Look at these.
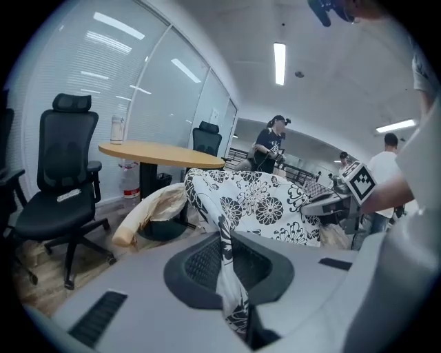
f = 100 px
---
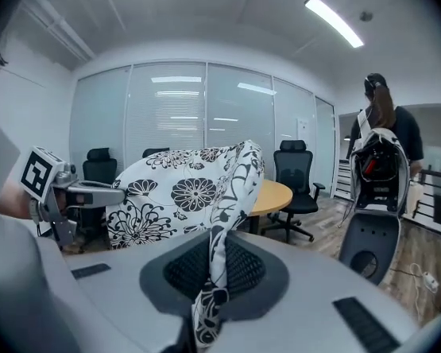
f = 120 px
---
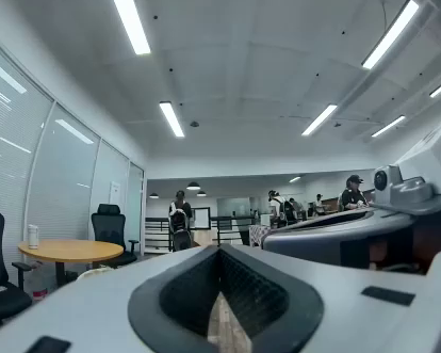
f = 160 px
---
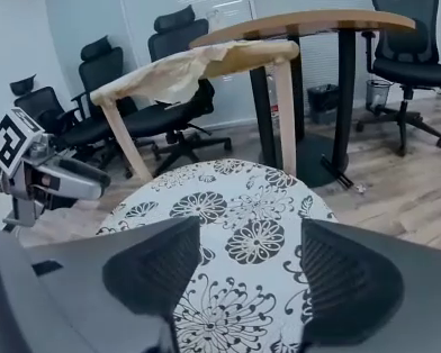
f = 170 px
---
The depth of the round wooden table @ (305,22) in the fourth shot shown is 23 cm.
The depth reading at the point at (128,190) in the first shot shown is 88 cm.
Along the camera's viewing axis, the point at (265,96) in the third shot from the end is 160 cm out.
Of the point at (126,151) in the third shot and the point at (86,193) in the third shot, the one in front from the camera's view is the point at (86,193) in the third shot.
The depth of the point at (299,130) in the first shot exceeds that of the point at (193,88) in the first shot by 129 cm.
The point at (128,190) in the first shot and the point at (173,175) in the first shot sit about 90 cm from each other.
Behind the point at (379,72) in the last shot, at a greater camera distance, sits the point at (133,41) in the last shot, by 60 cm.
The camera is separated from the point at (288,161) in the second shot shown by 147 cm.
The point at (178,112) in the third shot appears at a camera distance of 387 cm.
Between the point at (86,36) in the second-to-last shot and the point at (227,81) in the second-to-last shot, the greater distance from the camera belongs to the point at (227,81) in the second-to-last shot.
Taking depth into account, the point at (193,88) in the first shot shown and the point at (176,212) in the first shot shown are 197 cm apart.
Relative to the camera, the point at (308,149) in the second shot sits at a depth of 194 cm.
